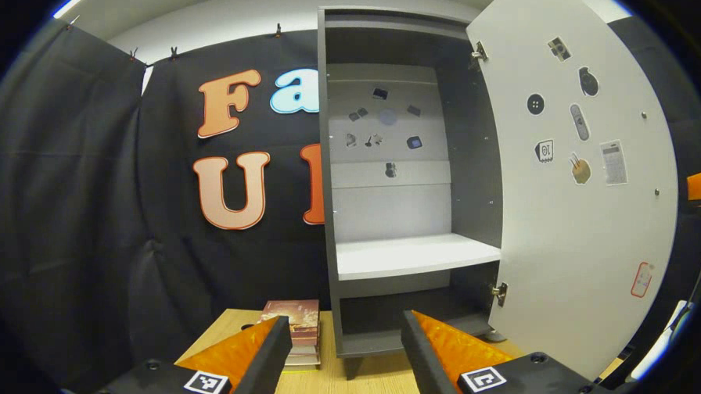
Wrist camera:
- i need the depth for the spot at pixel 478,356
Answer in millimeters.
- Approx. 79 mm.
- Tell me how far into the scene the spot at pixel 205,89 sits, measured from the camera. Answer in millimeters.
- Approx. 871 mm.
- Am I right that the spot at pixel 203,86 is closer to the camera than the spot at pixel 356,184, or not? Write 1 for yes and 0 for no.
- 0
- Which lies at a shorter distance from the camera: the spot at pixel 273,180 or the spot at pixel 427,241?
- The spot at pixel 427,241.
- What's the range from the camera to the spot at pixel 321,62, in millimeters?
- Approx. 407 mm.
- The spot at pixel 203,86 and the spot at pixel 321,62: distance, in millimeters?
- Approx. 797 mm.
